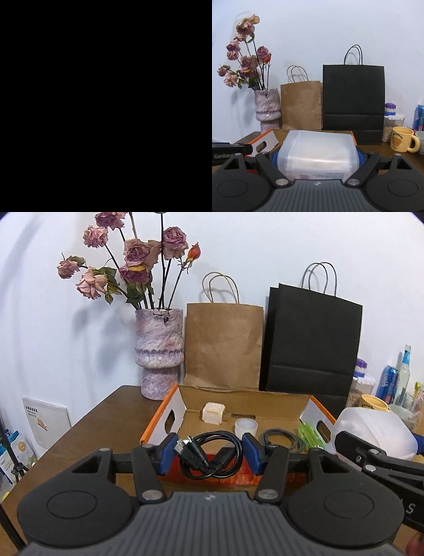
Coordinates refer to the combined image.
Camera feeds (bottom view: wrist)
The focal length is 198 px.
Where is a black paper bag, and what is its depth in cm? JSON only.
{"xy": [312, 341], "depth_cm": 43.0}
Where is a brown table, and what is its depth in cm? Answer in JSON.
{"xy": [106, 418], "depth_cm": 41.1}
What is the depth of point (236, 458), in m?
0.135
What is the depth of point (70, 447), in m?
0.297
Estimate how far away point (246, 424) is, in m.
0.391
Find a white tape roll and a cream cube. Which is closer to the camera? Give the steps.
White tape roll: at (246, 428), depth ~ 37.9 cm
Cream cube: at (213, 412), depth ~ 41.8 cm
Compare the depths: 37.9 < 41.8
Closer to the camera: white tape roll
